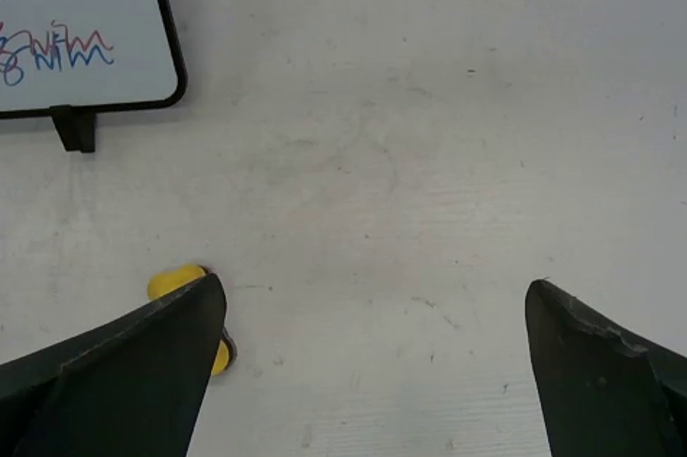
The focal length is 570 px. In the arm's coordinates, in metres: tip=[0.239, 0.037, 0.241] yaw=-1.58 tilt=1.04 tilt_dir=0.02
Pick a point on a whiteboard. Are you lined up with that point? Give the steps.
Whiteboard: pixel (54, 18)
Where the gripper would land if lowered straight down: (401, 308)
Gap right in the image ≈ -0.212 m
Gap up in the image ≈ 0.172 m
Image right, in the arm's axes = (cos(yaw), sin(yaw)) = (cos(-1.58), sin(-1.58)) = (-0.009, -1.000)
Image up, in the arm's axes = (-sin(yaw), cos(yaw)) = (1.000, -0.009)
Move = gap right × image right + gap up × image up = -0.212 × (-0.009, -1.000) + 0.172 × (1.000, -0.009) = (0.174, 0.210) m
Goal = tip + move = (0.239, 0.037) + (0.174, 0.210) = (0.413, 0.247) m
Distance to move = √(0.174² + 0.210²) = 0.273 m
Lined up (within 0.02 m)? 0.273 ≥ 0.02, so no
